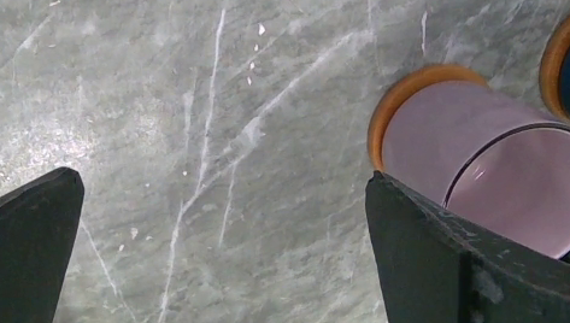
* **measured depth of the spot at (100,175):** 29.4 cm
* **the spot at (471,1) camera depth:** 31.8 cm
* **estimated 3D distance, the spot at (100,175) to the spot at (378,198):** 20.3 cm
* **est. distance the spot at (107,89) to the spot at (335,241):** 18.7 cm
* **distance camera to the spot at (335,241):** 36.9 cm
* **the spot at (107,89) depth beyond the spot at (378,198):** 13.4 cm
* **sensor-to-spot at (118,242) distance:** 31.7 cm
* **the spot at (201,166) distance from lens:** 31.2 cm
